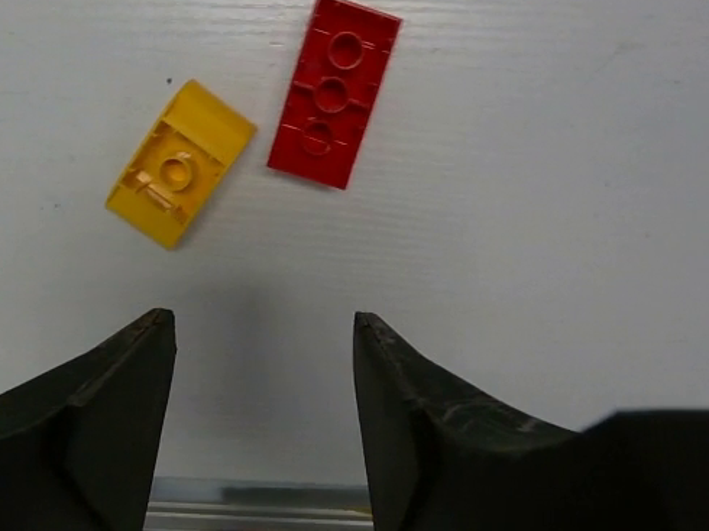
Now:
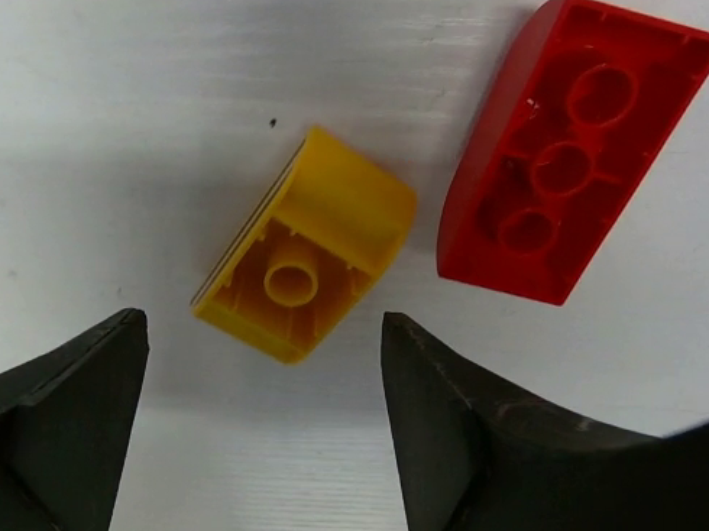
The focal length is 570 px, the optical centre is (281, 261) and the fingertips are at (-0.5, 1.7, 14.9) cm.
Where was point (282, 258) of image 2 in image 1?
[167, 149]
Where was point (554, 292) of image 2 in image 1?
[339, 179]
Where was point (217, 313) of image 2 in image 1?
[123, 199]
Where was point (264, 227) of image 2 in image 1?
[156, 128]
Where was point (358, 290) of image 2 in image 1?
[216, 175]
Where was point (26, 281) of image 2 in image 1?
out of view
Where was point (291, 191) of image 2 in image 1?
[174, 105]
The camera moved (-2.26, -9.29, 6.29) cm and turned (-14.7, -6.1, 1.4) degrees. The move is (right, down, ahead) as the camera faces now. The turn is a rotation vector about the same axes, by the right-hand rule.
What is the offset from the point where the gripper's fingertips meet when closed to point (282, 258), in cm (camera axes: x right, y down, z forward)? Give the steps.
In image 1: (167, 149)
Lens distortion: small
Corrected for the turn = (167, 149) rotated by (14.7, 6.1, -1.4) degrees = (217, -9)
Disparity in y = -9 - 258 = -267 px
Pixels from centre = -9 - 261 = -270 px
Depth = (focal length * move down - pixels from centre * move ahead) / disparity = (570 * (-9.29) - (-270) * 6.29) / (-267) = (-5295.3 - (-1698.3)) / (-267) = -3597 / (-267) = 13.5 cm
Right of the camera = (x - centre x) * depth / focal length = (282 - 281) * 13.5 / 570 = 0.0 cm
Down from the camera = (y - centre y) * depth / focal length = (258 - 261) * 13.5 / 570 = -0.1 cm
From the fingertips = (right, down, depth) - fingertips = (0.0, -0.1, 13.5) - (-0.5, 1.7, 14.9) = (0.5, -1.8, -1.4) cm
Is that point where the fingertips would close? no
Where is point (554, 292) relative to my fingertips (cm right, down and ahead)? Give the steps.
In image 1: (339, 179)
Lens distortion: small
Corrected for the turn = (339, 179) rotated by (14.7, 6.1, -1.4) degrees = (404, 15)
Disparity in y = 15 - 292 = -277 px
Pixels from centre = 15 - 261 = -246 px
Depth = (focal length * move down - pixels from centre * move ahead) / disparity = (570 * (-9.29) - (-246) * 6.29) / (-277) = (-5295.3 - (-1547.34)) / (-277) = -3747.96 / (-277) = 13.5 cm
Right of the camera = (x - centre x) * depth / focal length = (554 - 281) * 13.5 / 570 = 6.5 cm
Down from the camera = (y - centre y) * depth / focal length = (292 - 261) * 13.5 / 570 = 0.7 cm
From the fingertips = (right, down, depth) - fingertips = (6.5, 0.7, 13.5) - (-0.5, 1.7, 14.9) = (7.0, -1.0, -1.4) cm
Is that point where the fingertips would close? no
